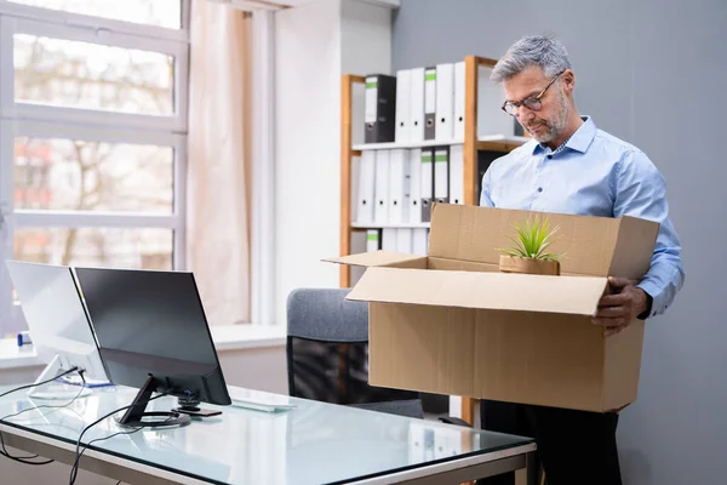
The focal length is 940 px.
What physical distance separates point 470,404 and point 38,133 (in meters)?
2.14

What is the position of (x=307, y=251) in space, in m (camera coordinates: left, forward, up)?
(0.26, 4.36, -0.04)

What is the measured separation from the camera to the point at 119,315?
7.50ft

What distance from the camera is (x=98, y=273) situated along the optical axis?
230 cm

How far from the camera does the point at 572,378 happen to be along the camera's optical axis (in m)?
1.83

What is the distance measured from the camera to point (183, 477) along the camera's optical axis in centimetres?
175

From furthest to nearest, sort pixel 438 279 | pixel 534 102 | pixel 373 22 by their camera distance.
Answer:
pixel 373 22 > pixel 534 102 > pixel 438 279

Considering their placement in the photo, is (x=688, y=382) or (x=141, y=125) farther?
(x=141, y=125)

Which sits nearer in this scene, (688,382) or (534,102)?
(534,102)

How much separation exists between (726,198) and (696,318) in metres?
0.44

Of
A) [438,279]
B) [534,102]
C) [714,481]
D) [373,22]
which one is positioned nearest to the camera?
[438,279]

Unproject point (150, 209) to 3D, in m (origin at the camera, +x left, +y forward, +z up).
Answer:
(1.00, 4.43, 0.16)

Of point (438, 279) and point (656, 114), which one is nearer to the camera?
point (438, 279)

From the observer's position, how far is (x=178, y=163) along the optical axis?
4.50 metres

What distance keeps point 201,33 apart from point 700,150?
234 cm

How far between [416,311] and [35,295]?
1.19 metres

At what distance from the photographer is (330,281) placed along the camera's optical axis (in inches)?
167

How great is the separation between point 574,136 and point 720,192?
4.13 ft

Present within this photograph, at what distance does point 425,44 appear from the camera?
4270 mm

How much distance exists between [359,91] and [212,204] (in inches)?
34.7

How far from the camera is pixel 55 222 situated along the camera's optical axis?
13.4 feet

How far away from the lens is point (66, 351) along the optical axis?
2.60 metres

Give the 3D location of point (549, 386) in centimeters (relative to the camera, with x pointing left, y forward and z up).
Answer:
(-37, 186, -28)
